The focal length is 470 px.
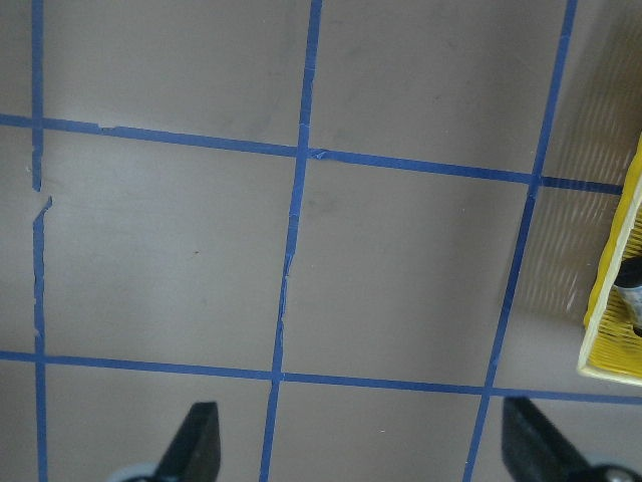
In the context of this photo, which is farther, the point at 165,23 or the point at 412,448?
the point at 412,448

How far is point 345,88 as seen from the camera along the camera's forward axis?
0.44 meters

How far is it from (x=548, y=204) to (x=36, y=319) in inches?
21.15

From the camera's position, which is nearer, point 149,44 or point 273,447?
point 149,44

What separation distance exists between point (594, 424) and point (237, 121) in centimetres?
53.0

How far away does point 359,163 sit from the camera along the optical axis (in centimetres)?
45.8

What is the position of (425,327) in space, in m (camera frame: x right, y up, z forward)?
(0.111, -0.094, 0.504)

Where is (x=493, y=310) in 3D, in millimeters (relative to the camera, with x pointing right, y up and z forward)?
(184, -75, 505)

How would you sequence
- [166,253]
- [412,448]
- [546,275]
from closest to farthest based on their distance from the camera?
[166,253], [546,275], [412,448]

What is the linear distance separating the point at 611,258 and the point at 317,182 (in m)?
0.28

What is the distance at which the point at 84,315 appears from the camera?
0.48 meters

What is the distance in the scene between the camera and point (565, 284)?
0.50m

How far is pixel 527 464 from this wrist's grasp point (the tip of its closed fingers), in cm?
5.5

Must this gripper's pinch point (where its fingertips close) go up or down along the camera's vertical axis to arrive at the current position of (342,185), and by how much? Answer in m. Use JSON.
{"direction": "up", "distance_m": 0.113}

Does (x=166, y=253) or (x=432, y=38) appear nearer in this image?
(x=432, y=38)

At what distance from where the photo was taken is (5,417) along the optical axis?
498mm

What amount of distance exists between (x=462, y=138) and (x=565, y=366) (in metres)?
0.29

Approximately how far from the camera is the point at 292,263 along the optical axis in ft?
1.57

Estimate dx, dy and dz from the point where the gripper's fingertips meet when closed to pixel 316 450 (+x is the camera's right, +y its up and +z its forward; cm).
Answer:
(-1.9, -18.1, 37.2)

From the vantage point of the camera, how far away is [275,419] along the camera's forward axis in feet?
1.70

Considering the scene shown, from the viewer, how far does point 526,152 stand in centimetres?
46.6

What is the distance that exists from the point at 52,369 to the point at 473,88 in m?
0.51

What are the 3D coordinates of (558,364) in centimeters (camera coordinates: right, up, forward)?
(26.5, -13.9, 52.5)

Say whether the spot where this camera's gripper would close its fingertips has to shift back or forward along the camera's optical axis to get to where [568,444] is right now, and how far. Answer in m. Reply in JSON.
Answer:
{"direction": "back", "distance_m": 0.045}

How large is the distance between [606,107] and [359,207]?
0.26m

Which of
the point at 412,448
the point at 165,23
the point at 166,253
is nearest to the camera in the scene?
the point at 165,23

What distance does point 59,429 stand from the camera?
50.5 cm
